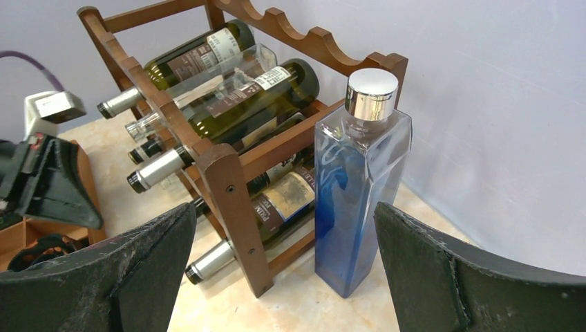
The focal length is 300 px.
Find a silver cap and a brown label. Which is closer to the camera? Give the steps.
Silver cap: pixel (373, 84), depth ≈ 19.9 cm
Brown label: pixel (240, 95), depth ≈ 40.5 cm
Compare the depths: 19.9 < 40.5
Answer: silver cap
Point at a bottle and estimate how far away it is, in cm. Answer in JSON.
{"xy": [363, 133], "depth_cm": 21.7}
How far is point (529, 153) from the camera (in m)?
0.347
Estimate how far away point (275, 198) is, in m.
0.426
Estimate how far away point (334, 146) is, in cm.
22.7
